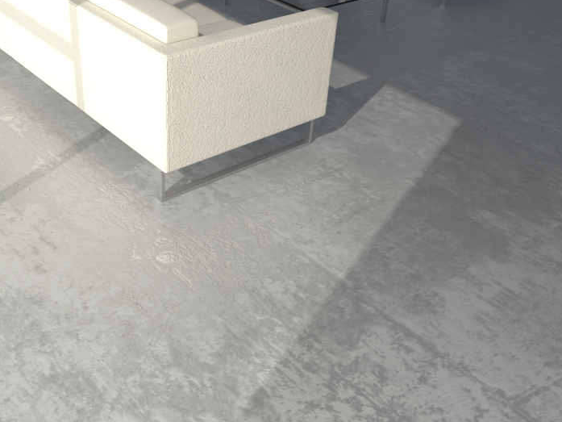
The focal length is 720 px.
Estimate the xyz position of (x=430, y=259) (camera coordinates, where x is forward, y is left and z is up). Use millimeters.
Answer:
(2466, -508, -165)

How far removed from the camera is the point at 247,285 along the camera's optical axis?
7.46ft

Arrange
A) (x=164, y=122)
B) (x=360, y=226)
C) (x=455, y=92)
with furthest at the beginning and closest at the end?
(x=455, y=92)
(x=360, y=226)
(x=164, y=122)

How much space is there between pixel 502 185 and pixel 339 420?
1427mm

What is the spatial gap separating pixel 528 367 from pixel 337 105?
1677 mm

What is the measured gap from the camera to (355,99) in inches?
136

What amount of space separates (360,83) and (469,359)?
188 centimetres

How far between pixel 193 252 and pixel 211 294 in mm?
221

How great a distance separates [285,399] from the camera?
1.91m

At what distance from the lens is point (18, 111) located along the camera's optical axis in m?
3.10

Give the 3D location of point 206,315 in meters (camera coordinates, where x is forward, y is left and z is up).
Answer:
(2.14, 0.23, -0.31)

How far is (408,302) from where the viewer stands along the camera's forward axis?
2273mm

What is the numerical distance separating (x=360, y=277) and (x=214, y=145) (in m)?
0.72

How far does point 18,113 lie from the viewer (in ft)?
10.1

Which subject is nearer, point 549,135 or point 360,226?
point 360,226

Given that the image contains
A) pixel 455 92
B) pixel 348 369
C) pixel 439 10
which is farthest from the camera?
pixel 439 10

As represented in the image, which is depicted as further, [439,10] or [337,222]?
[439,10]

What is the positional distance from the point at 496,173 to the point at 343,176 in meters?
0.65

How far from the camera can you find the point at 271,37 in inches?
99.4

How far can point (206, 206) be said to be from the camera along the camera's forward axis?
2613mm

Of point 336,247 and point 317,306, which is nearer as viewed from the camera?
point 317,306

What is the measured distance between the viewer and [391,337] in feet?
7.01

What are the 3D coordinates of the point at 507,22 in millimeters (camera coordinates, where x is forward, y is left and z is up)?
(4569, -1429, 1192)
